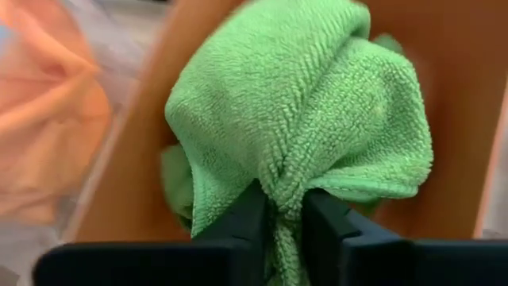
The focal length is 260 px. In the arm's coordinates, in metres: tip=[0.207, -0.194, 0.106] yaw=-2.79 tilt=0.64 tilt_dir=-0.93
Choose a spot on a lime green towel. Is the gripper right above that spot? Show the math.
Lime green towel: pixel (302, 119)
Going straight down, the gripper lands at: (284, 187)
Offset right in the picture ≈ 0.009 m
Offset up in the picture ≈ 0.021 m
Picture right, in the arm's axes = (cos(yaw), sin(yaw)) = (cos(-2.79), sin(-2.79)) = (-0.939, -0.344)
Picture up, in the arm's axes = (-sin(yaw), cos(yaw)) = (0.344, -0.939)
Move = offset right * picture right + offset up * picture up = 0.009 * (-0.939, -0.344) + 0.021 * (0.344, -0.939) = (-0.001, -0.023) m
Target = tip + move = (0.207, -0.194) + (-0.001, -0.023) = (0.206, -0.217) m
Length of the move = sqrt((-0.001)^2 + (-0.023)^2) = 0.023 m
Lined up (within 0.02 m)? 0.023 >= 0.02, so no
